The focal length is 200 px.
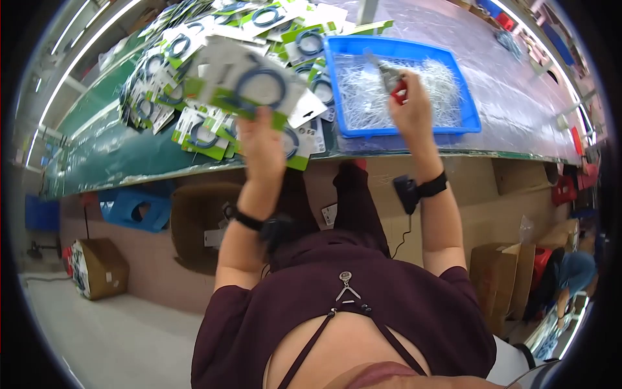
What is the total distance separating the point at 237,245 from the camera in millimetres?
323

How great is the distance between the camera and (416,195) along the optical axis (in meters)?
0.319

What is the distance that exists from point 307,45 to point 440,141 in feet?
1.457

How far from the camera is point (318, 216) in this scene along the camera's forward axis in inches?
44.87

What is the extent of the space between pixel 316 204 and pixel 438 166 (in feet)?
2.909

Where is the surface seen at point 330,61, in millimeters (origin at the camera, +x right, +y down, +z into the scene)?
(50, -309, 404)

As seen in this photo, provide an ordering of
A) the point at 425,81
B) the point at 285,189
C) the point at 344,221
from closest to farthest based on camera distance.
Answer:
the point at 425,81
the point at 285,189
the point at 344,221

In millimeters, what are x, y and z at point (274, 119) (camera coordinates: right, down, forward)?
(-56, -113, 301)

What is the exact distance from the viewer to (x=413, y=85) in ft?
0.811

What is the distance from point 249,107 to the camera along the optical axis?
0.867 ft

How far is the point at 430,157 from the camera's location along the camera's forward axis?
0.268 meters

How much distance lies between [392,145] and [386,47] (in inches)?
12.03

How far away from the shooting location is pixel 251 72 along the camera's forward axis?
0.238m

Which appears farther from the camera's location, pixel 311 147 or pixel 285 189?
pixel 285 189

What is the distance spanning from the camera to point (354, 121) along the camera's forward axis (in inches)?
17.95

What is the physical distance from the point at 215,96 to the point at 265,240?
241 millimetres

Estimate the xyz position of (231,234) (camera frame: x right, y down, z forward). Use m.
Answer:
(-0.137, 0.078, 0.325)

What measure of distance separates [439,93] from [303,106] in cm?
38.5

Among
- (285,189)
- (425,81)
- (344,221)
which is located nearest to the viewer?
(425,81)

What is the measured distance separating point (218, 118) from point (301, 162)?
23.5cm

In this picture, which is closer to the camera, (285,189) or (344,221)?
(285,189)

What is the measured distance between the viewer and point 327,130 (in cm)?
47.8
